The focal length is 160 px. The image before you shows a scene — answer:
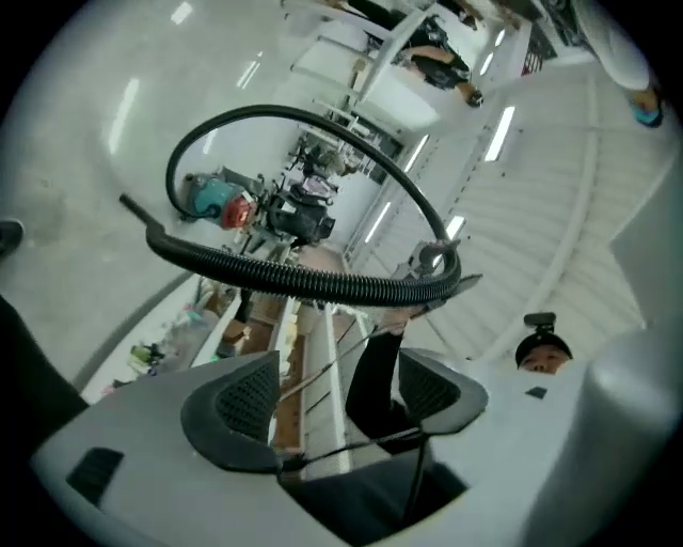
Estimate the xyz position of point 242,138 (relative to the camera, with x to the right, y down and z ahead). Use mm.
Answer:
(-886, -1177, 1032)

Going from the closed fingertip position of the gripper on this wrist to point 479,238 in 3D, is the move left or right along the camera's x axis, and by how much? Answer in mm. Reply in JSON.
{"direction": "right", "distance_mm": 1925}

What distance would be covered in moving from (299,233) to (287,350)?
1365 millimetres

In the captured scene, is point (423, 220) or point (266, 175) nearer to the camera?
point (266, 175)

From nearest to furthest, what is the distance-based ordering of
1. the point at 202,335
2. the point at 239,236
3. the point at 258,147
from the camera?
1. the point at 202,335
2. the point at 258,147
3. the point at 239,236

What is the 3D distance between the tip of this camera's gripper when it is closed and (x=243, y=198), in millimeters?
1232

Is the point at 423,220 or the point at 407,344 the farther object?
the point at 423,220

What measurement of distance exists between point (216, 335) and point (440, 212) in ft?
11.22

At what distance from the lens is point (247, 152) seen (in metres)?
1.23

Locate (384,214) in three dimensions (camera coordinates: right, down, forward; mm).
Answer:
(1154, -1641, 4331)

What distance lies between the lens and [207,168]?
849 mm

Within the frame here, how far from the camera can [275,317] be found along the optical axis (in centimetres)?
208.0

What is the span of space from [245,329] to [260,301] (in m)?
1.22

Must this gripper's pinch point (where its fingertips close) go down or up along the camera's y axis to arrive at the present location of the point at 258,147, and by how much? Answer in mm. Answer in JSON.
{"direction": "up", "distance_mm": 1417}

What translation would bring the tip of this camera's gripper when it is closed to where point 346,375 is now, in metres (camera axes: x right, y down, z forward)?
(0.020, 1.124, 1.543)

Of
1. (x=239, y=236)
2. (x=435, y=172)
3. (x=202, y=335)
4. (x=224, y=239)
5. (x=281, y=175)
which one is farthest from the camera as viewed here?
(x=435, y=172)

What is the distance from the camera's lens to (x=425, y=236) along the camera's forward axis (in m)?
2.72

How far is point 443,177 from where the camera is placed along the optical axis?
2.95m

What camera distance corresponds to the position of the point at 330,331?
1470 mm

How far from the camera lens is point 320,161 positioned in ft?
8.51

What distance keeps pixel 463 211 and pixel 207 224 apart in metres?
3.53

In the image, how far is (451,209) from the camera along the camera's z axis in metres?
2.54

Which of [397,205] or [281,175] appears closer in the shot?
[281,175]

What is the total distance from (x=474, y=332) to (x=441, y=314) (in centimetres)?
56.0

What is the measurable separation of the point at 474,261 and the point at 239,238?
3.43 meters

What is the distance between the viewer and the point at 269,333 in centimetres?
182.5

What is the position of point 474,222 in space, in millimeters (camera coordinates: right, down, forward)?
(2006, -762, 2025)
